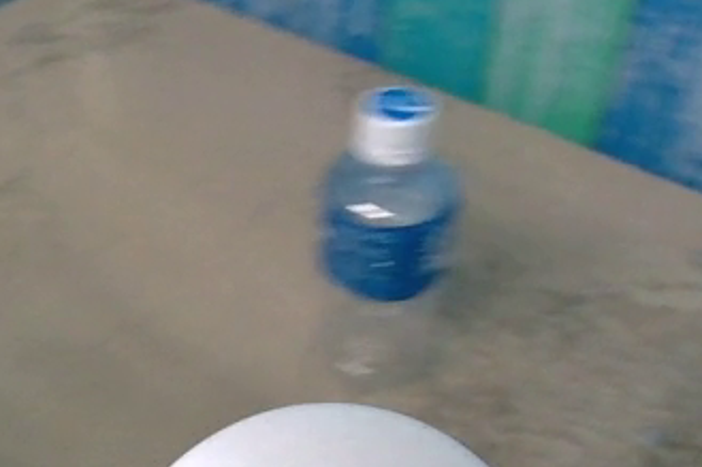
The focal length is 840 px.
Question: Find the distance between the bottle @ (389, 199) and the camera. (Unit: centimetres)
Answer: 36.3 centimetres

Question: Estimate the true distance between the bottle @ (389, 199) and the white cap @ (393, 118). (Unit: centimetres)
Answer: 3.7 centimetres

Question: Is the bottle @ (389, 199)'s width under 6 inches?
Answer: yep

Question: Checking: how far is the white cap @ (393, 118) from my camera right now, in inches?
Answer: 13.5 inches

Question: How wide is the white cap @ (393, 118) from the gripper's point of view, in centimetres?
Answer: 3.2 centimetres

